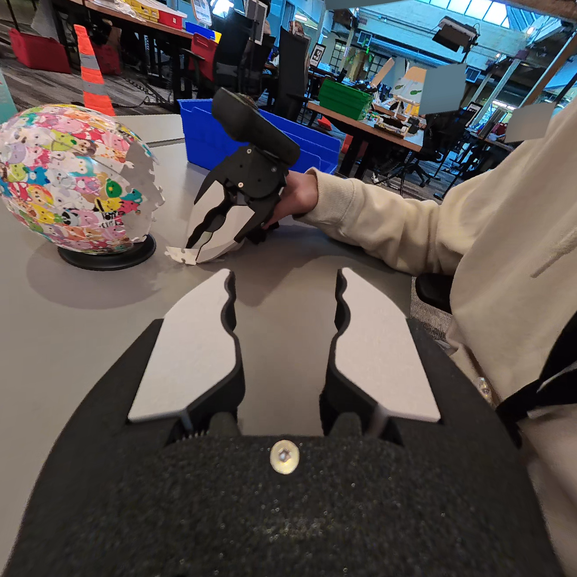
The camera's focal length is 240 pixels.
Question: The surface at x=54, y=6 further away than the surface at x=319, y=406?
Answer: Yes.

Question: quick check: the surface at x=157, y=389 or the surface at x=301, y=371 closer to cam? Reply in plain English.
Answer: The surface at x=157, y=389 is in front.

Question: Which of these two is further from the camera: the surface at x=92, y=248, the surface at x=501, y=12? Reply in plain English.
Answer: The surface at x=501, y=12.

